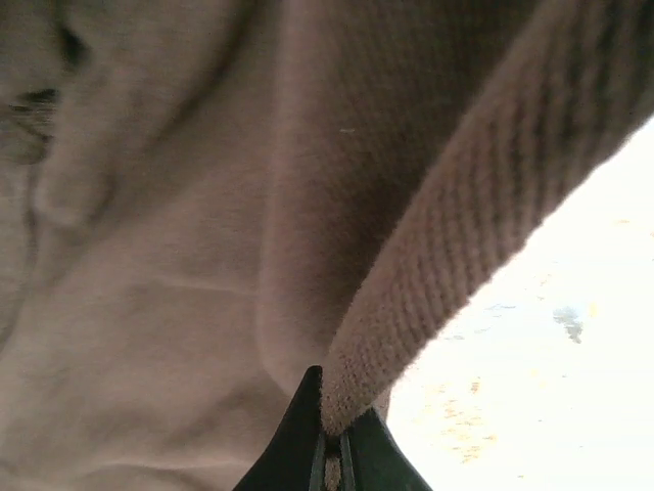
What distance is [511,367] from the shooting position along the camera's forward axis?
0.159 m

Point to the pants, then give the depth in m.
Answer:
(164, 307), 0.164 m

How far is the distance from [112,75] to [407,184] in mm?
89

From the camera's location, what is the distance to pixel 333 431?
2.67 inches

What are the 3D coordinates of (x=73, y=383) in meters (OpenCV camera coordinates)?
(-0.125, 0.066, 0.195)

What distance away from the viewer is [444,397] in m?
0.172

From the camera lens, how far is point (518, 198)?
62mm

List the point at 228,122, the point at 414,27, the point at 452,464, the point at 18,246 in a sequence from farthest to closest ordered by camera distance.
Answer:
the point at 452,464 → the point at 18,246 → the point at 228,122 → the point at 414,27

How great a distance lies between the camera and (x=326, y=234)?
128 mm

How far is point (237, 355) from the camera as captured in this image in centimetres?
17.4

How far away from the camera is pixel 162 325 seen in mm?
169

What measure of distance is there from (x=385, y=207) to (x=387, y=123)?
0.025 metres

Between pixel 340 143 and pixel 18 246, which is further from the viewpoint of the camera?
pixel 18 246

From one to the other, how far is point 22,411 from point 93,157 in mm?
165

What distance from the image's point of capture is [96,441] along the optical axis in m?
0.216

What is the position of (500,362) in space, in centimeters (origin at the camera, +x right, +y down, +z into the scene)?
(7.0, 4.5, 15.9)

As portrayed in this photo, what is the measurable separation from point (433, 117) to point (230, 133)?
0.061 meters

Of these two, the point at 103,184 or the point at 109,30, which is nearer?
the point at 109,30
